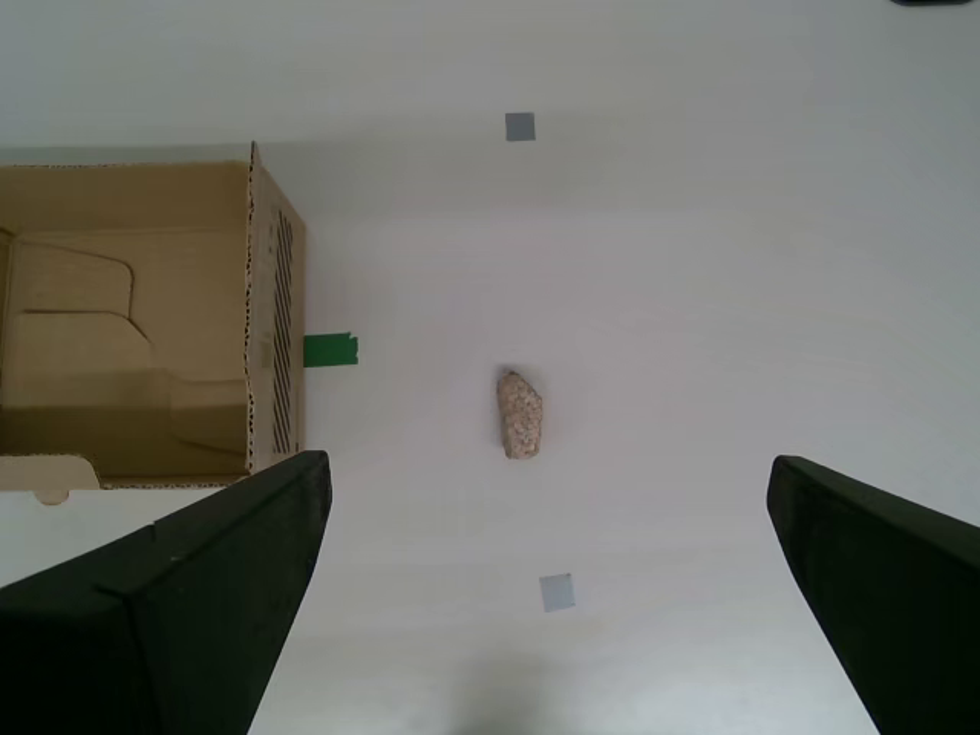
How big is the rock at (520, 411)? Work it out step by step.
Real span: about 6.1 cm
Edge pixels: (520, 377), (520, 458)
Apparent span = 458 - 377 = 81 px
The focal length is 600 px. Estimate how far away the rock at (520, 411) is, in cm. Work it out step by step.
Distance = focal length * real span / apparent span = 600 * 6.1 / 81 = 45.2 cm
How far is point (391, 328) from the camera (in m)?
0.474
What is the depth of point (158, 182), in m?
0.411
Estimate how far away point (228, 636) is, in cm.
7.4
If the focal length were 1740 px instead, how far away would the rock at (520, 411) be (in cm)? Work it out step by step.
Distance = focal length * real span / apparent span = 1740 * 6.1 / 81 = 131.0 cm
